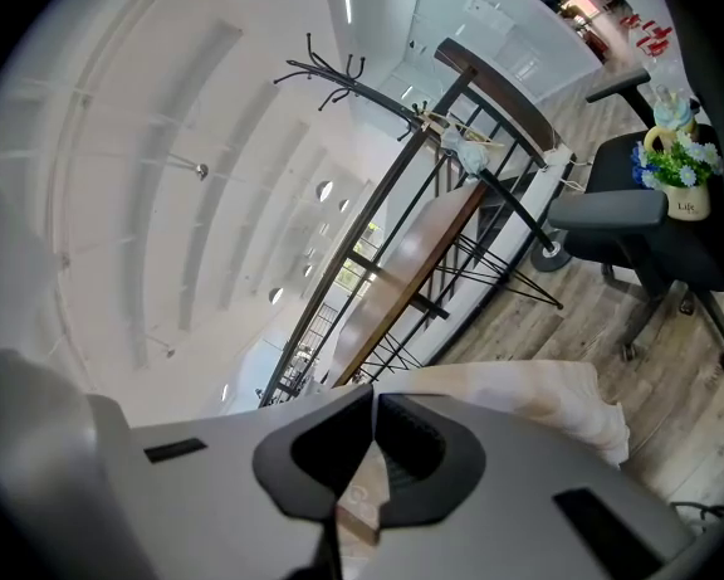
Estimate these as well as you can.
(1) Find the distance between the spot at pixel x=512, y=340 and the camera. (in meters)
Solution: 0.874 m.
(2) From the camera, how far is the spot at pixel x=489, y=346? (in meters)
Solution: Close to 1.004 m.
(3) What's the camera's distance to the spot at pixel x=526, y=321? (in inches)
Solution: It's about 33.1 in away.
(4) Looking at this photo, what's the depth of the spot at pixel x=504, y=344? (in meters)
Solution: About 0.910 m from the camera.
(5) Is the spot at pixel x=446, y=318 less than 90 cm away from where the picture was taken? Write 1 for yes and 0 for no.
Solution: 0
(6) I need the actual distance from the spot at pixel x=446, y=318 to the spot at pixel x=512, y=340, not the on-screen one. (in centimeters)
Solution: Around 55.8 cm, point to point.
